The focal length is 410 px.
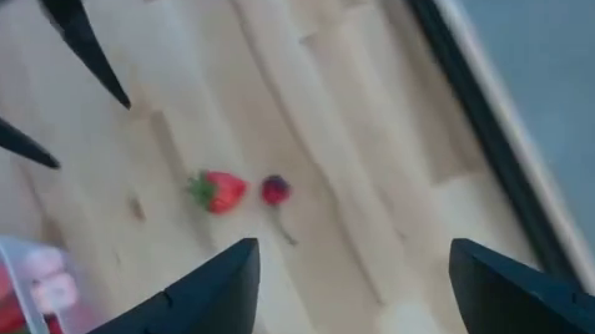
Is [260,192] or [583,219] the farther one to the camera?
[583,219]

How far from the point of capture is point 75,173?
337 millimetres

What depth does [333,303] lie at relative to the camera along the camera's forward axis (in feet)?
1.013

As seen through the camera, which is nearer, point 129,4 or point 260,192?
point 260,192

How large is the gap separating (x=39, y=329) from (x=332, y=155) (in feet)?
0.744

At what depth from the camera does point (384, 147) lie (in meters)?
0.329

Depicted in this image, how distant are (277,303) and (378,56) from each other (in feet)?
0.715

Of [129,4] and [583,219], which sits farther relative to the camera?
[583,219]

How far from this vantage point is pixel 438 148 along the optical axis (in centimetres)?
32.6

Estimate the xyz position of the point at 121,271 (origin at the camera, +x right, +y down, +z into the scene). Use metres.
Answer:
(-0.136, 0.081, 0.321)

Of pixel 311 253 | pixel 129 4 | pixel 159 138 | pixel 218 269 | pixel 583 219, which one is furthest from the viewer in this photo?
pixel 583 219

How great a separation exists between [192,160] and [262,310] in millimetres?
132

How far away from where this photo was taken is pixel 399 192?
1.055ft

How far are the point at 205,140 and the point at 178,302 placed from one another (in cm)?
27.7

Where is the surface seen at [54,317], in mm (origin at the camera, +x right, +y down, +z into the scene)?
(-171, 106, 293)

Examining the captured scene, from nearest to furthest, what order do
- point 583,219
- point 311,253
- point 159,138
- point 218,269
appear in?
1. point 218,269
2. point 311,253
3. point 159,138
4. point 583,219

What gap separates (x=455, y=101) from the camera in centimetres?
33.2

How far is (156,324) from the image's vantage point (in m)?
0.062

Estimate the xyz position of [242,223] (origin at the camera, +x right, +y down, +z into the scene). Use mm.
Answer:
(-43, 45, 323)

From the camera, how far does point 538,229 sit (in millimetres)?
297

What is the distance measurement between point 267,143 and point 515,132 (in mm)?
199

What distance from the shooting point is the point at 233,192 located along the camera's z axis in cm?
30.6

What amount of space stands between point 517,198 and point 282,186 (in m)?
0.184
